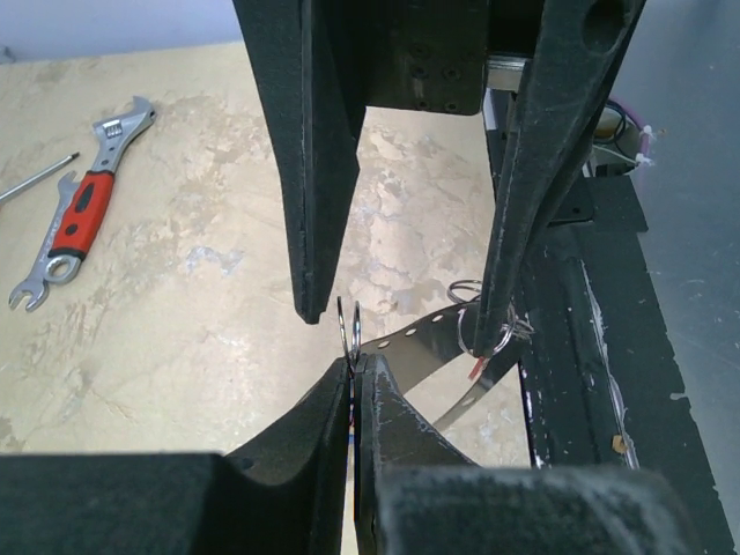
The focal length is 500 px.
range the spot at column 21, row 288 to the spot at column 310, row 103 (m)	0.479
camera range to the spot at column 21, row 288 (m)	0.474
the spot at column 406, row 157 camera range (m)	0.510
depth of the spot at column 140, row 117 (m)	0.580
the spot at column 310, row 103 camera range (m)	0.114
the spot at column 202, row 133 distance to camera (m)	0.570
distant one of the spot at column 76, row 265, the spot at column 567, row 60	spot at column 76, row 265
